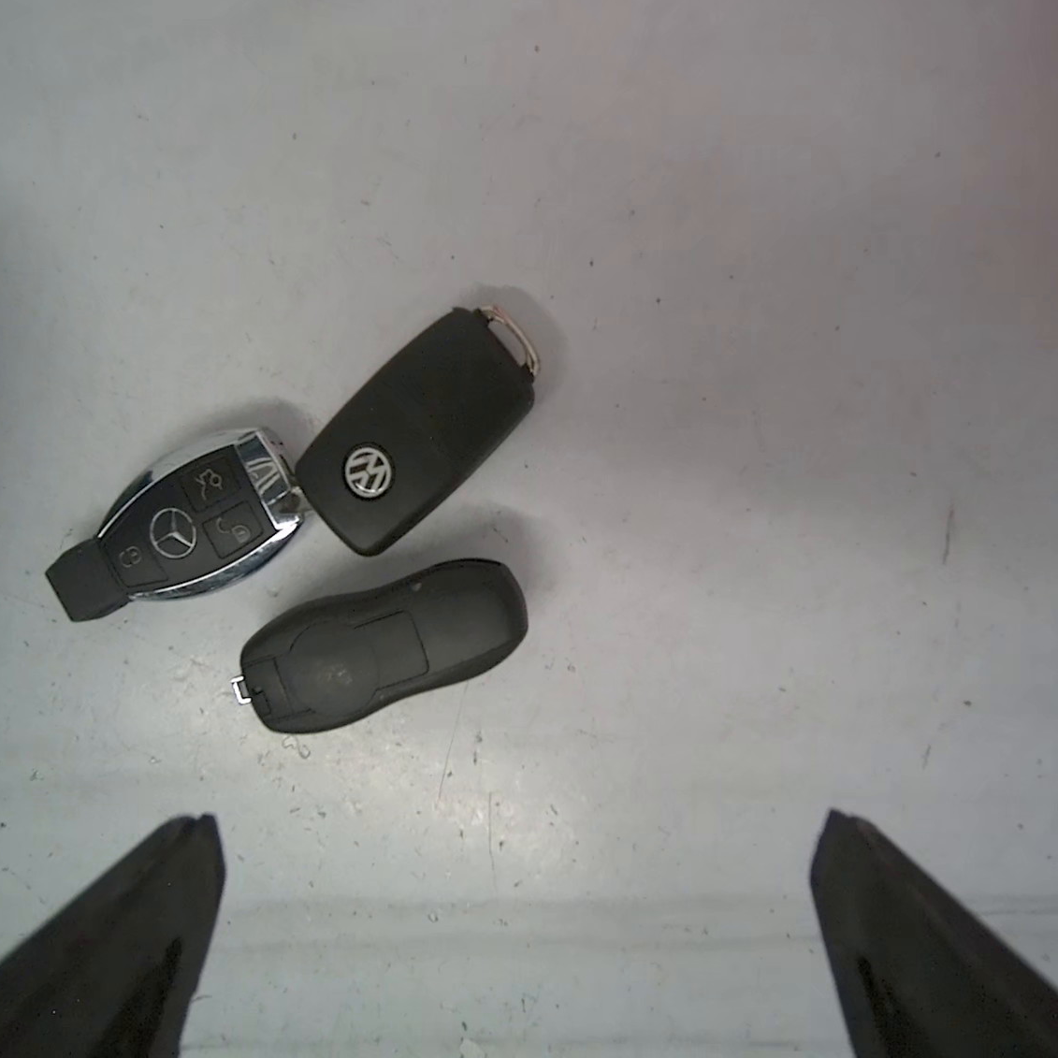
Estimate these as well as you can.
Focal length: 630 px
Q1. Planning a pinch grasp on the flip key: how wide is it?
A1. ~39mm.

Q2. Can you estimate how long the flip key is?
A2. ~72mm.

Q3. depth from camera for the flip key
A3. ~181mm.

